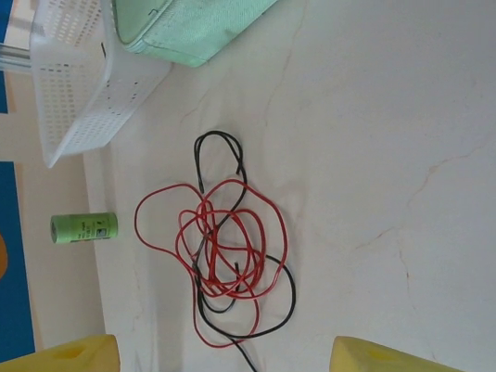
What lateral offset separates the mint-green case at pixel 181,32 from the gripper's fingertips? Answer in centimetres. Best guess: 4.2 cm left.
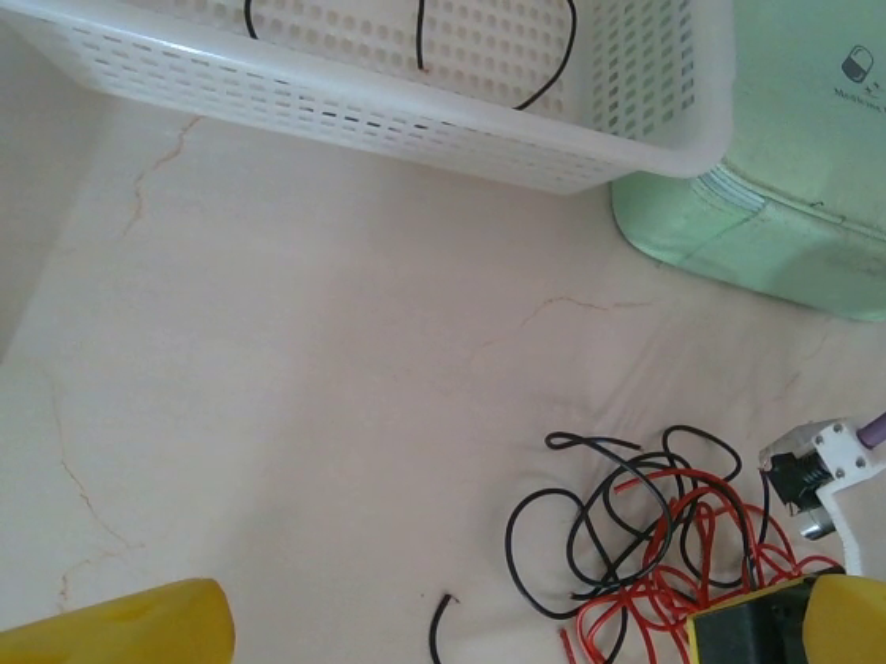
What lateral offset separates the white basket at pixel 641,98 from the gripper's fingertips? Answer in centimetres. Best guess: 7.2 cm right.
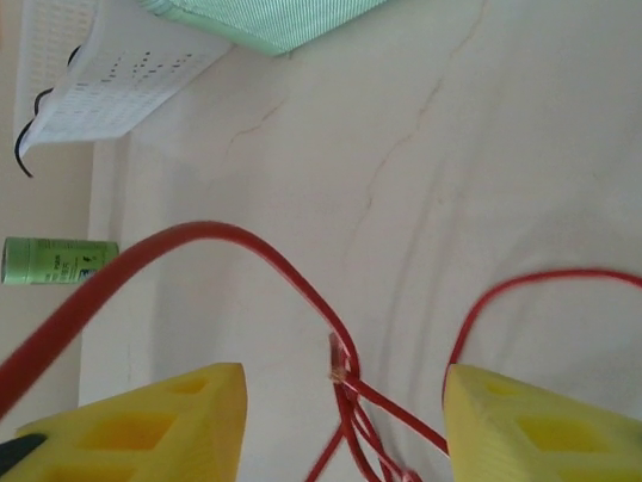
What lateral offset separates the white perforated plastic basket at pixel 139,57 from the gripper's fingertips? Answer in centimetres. Best guess: 14.1 cm left.
